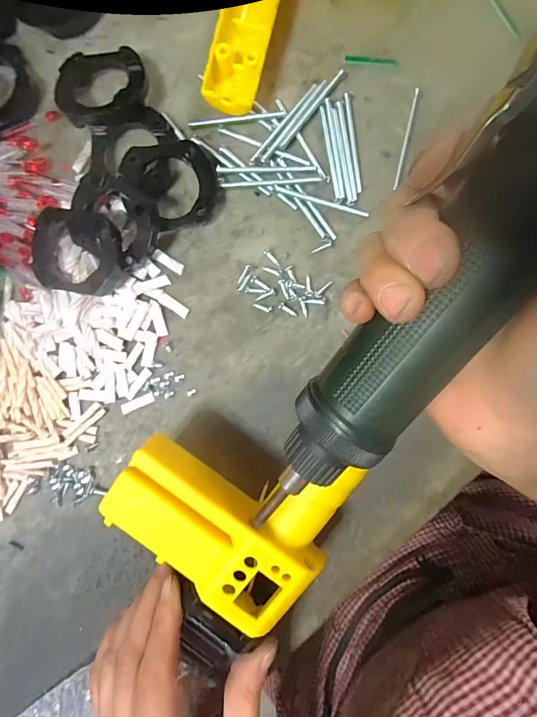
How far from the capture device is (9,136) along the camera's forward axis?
0.790ft

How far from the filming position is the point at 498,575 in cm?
30.2

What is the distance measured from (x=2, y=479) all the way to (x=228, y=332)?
179 mm

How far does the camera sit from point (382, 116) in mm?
232

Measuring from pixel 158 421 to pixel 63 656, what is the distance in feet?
0.56

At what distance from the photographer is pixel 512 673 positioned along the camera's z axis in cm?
16.8

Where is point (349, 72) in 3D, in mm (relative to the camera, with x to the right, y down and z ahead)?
(52, -183, 234)

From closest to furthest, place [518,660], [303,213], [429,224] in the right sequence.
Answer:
[429,224] < [518,660] < [303,213]

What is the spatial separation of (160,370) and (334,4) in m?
0.26

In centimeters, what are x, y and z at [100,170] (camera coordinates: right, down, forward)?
(-10.6, -11.9, 23.2)

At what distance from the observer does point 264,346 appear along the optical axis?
237 millimetres

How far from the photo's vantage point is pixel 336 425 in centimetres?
13.8

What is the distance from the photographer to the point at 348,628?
0.33 meters

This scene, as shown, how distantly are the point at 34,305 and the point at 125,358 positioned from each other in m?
0.07

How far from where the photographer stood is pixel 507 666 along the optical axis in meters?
0.17

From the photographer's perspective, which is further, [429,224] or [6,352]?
[6,352]

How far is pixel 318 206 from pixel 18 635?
0.35 m

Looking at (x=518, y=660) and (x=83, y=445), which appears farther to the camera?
(x=83, y=445)

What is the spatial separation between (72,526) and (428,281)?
260mm

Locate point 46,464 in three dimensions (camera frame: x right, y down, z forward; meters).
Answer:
(-0.147, 0.070, 0.242)

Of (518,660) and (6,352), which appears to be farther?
(6,352)

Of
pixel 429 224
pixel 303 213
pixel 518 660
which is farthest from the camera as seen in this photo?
pixel 303 213

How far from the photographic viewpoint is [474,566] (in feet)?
1.02
